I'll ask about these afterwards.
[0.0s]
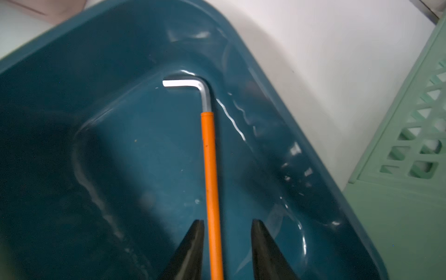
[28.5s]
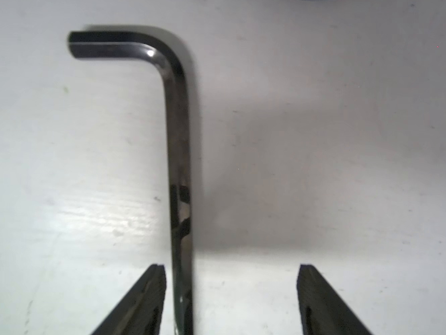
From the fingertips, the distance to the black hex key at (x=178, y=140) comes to 6.0 cm.
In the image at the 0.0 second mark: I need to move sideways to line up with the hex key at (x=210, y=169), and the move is 1.3 cm to the left.
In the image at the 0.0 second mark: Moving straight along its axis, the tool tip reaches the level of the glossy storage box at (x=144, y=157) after 5.6 cm.
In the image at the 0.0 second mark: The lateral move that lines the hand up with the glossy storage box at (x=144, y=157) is 7.2 cm to the left.
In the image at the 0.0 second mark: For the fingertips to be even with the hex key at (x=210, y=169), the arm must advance 4.9 cm.
